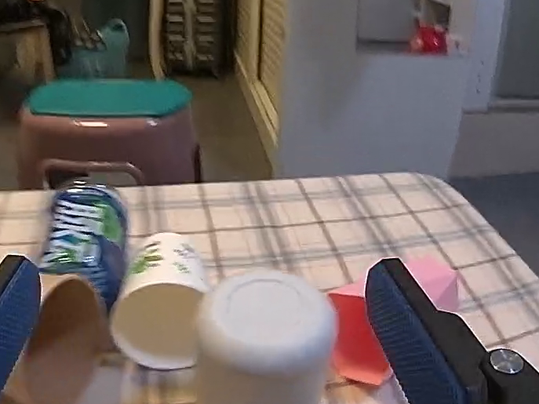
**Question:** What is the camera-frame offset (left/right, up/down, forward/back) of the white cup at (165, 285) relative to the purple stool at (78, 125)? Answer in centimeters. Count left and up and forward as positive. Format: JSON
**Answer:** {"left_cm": -19.2, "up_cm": -10.3, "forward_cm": -54.2}

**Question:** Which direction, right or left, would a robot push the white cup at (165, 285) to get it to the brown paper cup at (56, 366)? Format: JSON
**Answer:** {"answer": "left"}

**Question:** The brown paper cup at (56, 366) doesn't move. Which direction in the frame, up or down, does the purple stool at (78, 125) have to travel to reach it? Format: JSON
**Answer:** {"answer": "down"}

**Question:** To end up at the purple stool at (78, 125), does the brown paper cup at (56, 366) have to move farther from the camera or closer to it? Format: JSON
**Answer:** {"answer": "farther"}

